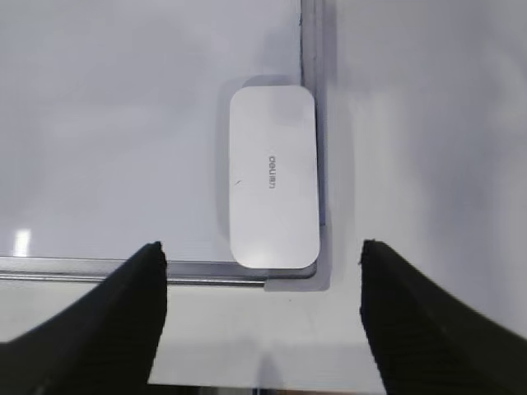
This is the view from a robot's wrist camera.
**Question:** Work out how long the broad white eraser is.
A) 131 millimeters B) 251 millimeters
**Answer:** A

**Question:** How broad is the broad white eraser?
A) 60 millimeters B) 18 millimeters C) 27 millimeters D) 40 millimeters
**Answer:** A

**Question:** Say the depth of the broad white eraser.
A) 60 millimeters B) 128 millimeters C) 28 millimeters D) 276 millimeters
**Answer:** D

